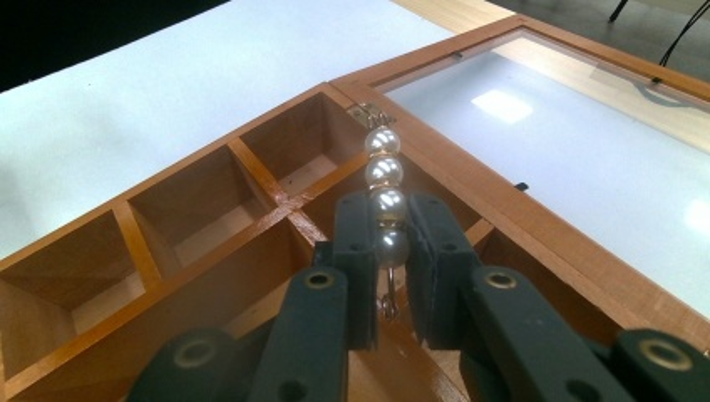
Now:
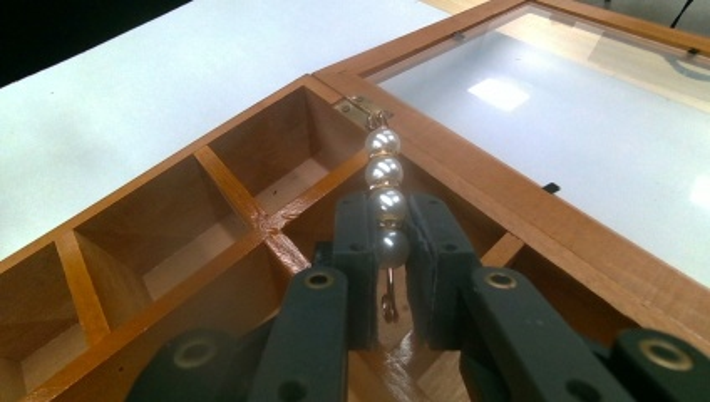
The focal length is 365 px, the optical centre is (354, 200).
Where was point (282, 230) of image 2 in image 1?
[301, 208]
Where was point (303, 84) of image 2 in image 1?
[321, 90]
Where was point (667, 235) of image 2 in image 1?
[621, 233]
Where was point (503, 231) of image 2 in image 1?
[478, 217]
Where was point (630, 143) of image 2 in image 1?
[599, 155]
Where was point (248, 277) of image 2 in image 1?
[271, 246]
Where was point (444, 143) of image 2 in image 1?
[437, 146]
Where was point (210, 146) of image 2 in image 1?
[241, 138]
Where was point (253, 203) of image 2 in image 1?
[277, 186]
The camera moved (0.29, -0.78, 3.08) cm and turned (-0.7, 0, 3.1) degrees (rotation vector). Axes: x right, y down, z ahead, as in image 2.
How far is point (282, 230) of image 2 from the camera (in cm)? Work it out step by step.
Match in image 1: (301, 208)
Lens distortion: small
Without the rotation = (301, 208) rotated by (0.7, 0, -3.1) degrees = (301, 206)
Disparity in y = 206 - 230 = -24 px
Pixels from centre = 206 - 200 = 6 px
Depth = (focal length * move down - pixels from centre * move ahead) / disparity = (365 * (-0.78) - 6 * 3.08) / (-24) = (-284.7 - 18.48) / (-24) = -303.18 / (-24) = 12.6 cm
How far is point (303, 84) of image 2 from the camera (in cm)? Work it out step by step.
Match in image 1: (321, 90)
Lens distortion: small
Without the rotation = (321, 90) rotated by (0.7, 0, -3.1) degrees = (315, 87)
Disparity in x = 315 - 303 = 12 px
Pixels from centre = 315 - 354 = -39 px
Depth = (focal length * move right - pixels from centre * move ahead) / disparity = (365 * 0.29 - (-39) * 3.08) / 12 = (105.85 - (-120.12)) / 12 = 225.97 / 12 = 18.8 cm
